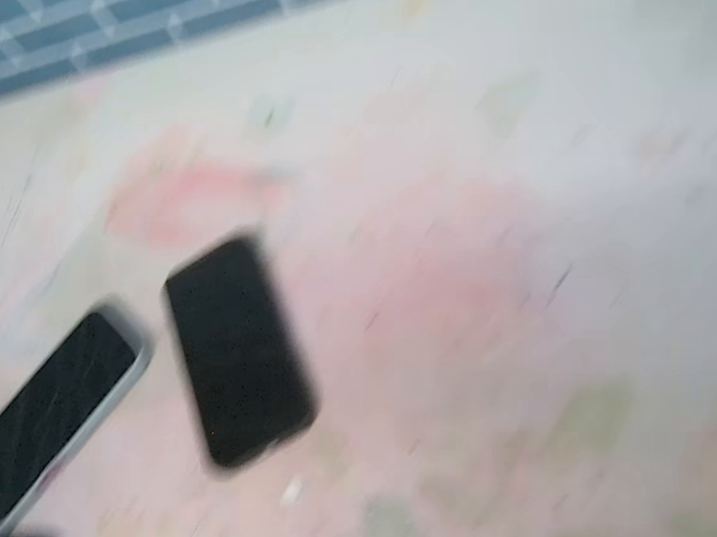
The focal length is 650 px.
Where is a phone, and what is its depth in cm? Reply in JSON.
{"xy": [254, 398], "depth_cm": 39.8}
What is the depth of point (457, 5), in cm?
51.7
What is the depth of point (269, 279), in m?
0.440
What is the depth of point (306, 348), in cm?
41.2
